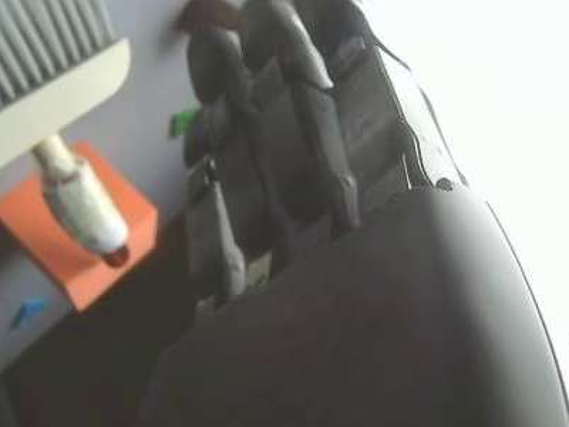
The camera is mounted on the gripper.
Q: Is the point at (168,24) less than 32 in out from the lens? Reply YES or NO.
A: YES
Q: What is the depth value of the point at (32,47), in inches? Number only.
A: 10.7
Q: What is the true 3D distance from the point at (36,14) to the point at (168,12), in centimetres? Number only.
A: 15.5
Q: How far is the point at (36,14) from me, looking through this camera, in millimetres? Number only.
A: 265
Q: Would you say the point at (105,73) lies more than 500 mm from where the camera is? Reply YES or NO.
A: NO
